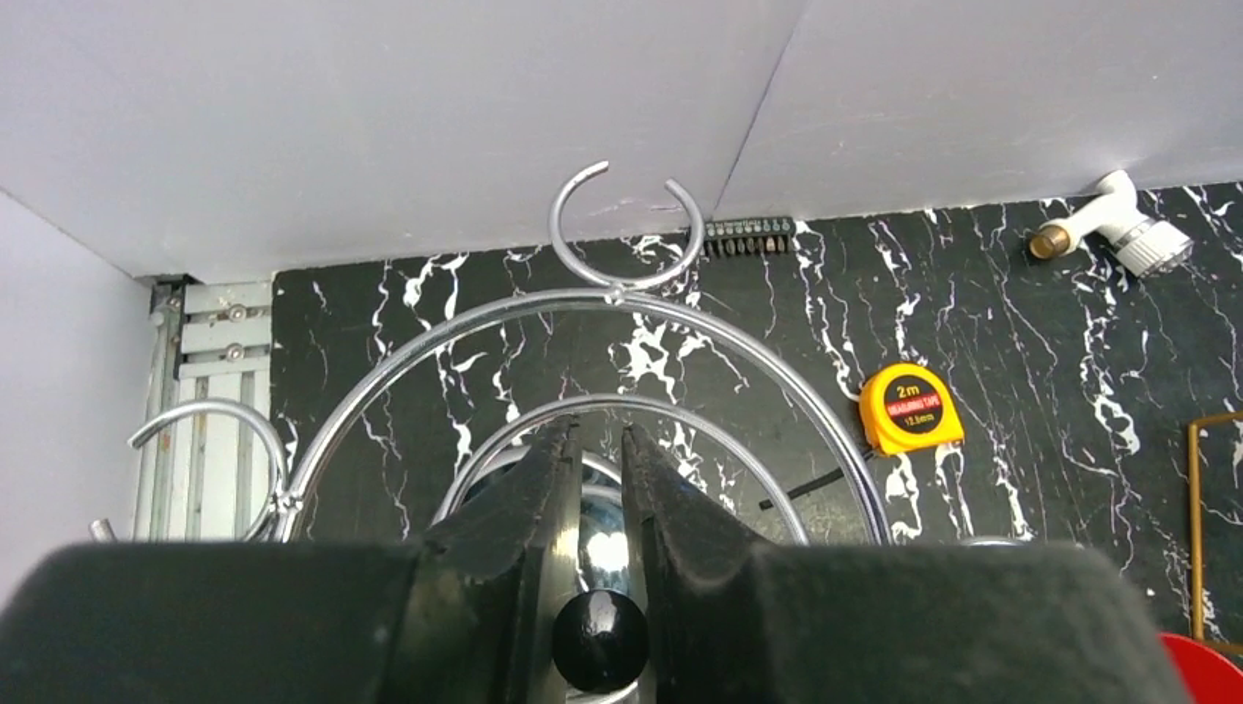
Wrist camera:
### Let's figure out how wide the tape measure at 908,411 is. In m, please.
0.060 m, roughly.

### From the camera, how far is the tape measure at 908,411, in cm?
I'd estimate 40.6 cm.

